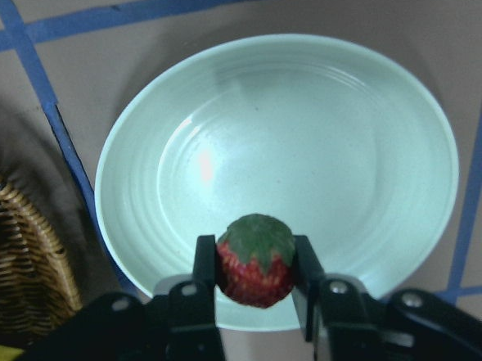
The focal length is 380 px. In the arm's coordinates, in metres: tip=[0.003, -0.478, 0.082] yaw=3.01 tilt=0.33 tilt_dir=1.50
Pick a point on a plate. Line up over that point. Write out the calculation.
Plate: pixel (306, 131)
Spot straight below the gripper: (254, 256)
Gap right in the picture ≈ 0.032 m
Gap up in the picture ≈ 0.023 m
Picture right, in the arm's axes = (cos(yaw), sin(yaw)) = (cos(3.01), sin(3.01)) = (-0.991, 0.131)
Picture up, in the arm's axes = (-sin(yaw), cos(yaw)) = (-0.131, -0.991)
Move = gap right × picture right + gap up × picture up = 0.032 × (-0.991, 0.131) + 0.023 × (-0.131, -0.991) = (-0.035, -0.019) m
New position = tip + move = (0.003, -0.478) + (-0.035, -0.019) = (-0.032, -0.497) m
Distance to move = √((-0.035)² + (-0.019)²) = 0.040 m
Lined up to begin with (within 0.02 m)? 0.040 ≥ 0.02, so no
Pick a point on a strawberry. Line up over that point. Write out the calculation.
Strawberry: pixel (255, 248)
Spot straight below the gripper: (254, 256)
Gap right in the picture ≈ -0.001 m
Gap up in the picture ≈ 0.021 m
Picture right, in the arm's axes = (cos(yaw), sin(yaw)) = (cos(3.01), sin(3.01)) = (-0.991, 0.131)
Picture up, in the arm's axes = (-sin(yaw), cos(yaw)) = (-0.131, -0.991)
Move = gap right × picture right + gap up × picture up = -0.001 × (-0.991, 0.131) + 0.021 × (-0.131, -0.991) = (-0.002, -0.021) m
New position = tip + move = (0.003, -0.478) + (-0.002, -0.021) = (0.001, -0.499) m
Distance to move = √((-0.002)² + (-0.021)²) = 0.021 m
Lined up to begin with (within 0.02 m)? 0.021 ≥ 0.02, so no
